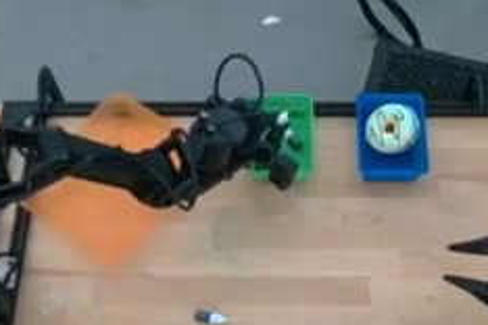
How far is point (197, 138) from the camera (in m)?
0.864
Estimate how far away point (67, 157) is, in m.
0.754
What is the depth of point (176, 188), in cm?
90.0
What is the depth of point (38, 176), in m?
0.740
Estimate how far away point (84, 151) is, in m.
0.787
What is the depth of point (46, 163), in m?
0.744
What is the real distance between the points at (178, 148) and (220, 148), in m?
0.073
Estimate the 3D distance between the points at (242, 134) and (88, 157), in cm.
24.9
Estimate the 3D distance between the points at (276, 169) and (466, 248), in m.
0.293
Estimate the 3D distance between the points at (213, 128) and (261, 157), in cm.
14.0
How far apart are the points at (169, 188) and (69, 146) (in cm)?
17.2
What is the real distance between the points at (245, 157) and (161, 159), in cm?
13.2
